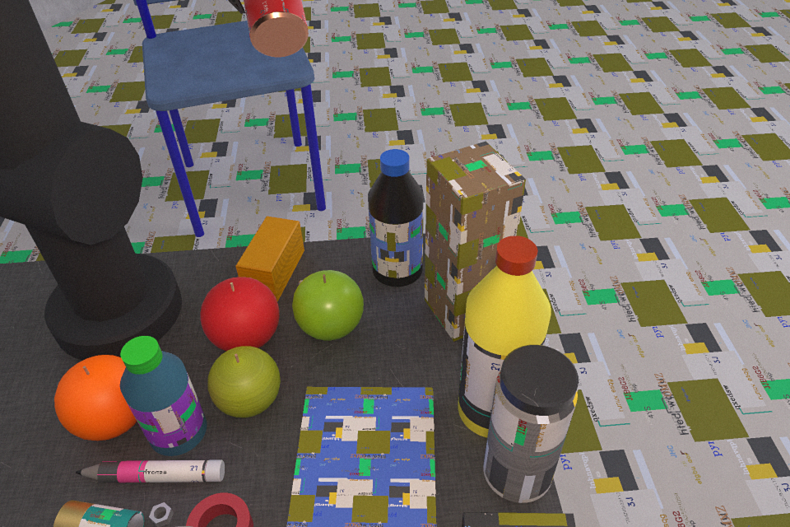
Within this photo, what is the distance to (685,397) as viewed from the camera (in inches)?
58.88

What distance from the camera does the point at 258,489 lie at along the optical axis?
0.57 m

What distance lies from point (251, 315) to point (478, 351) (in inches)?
9.34

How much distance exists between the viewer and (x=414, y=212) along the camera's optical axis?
0.67 meters

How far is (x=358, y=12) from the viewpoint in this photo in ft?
10.14

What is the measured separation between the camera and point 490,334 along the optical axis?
50.0 centimetres

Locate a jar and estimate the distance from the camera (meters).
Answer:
(529, 422), 0.461 meters

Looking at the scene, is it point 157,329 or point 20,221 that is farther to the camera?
point 157,329

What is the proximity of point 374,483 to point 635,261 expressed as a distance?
1468mm

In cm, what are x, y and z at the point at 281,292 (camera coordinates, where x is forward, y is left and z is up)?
(73.4, 13.0, -3.4)

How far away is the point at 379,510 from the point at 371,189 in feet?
1.05

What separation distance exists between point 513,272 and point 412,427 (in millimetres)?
199

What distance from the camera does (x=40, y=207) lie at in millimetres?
530

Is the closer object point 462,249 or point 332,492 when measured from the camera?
point 332,492

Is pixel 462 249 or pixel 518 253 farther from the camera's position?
pixel 462 249

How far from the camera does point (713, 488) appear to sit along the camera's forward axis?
4.378 feet

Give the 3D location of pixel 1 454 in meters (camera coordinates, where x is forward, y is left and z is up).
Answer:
(0.596, 0.367, -0.178)

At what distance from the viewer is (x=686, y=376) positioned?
1.54 m

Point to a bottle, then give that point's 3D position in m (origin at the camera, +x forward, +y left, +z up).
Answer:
(396, 221), at (0.672, -0.001, 0.044)
